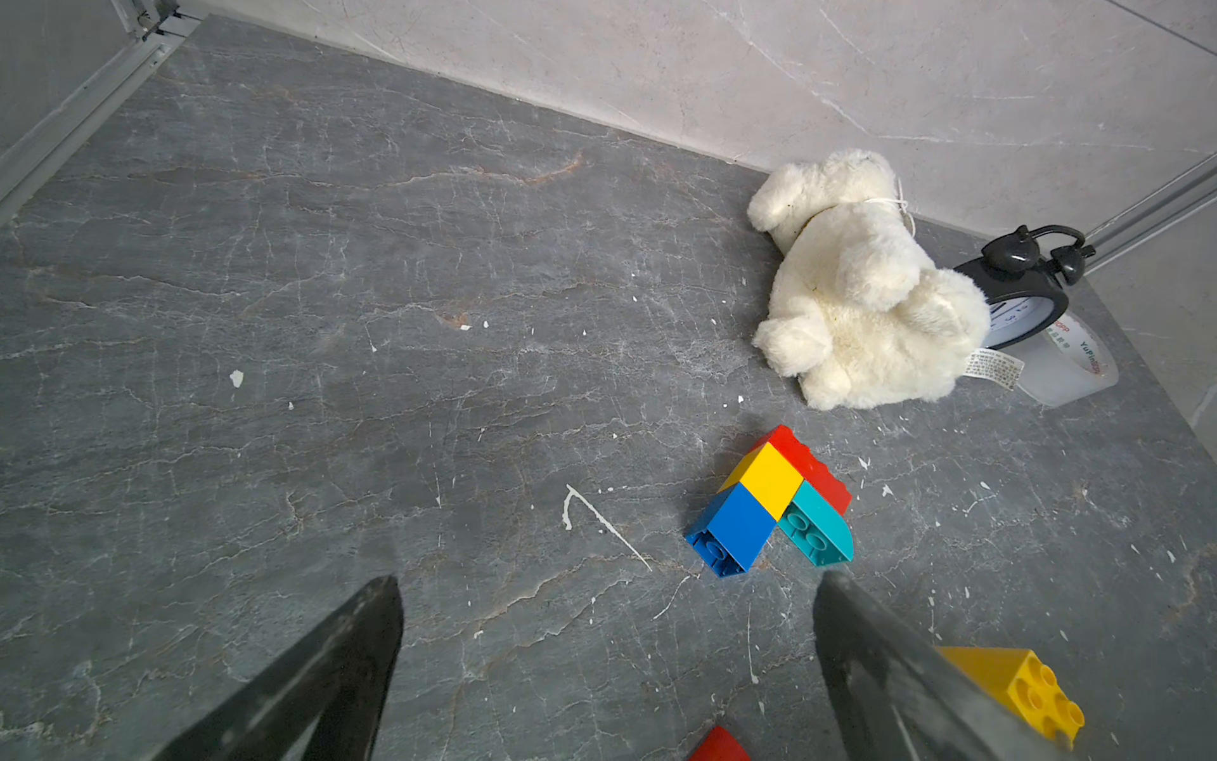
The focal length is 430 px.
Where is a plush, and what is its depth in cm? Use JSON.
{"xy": [856, 283], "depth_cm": 27.6}
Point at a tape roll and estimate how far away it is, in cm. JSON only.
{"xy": [1072, 376], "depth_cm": 41.9}
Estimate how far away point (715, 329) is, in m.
0.368
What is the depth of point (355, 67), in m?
0.401
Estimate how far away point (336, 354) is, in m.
0.269
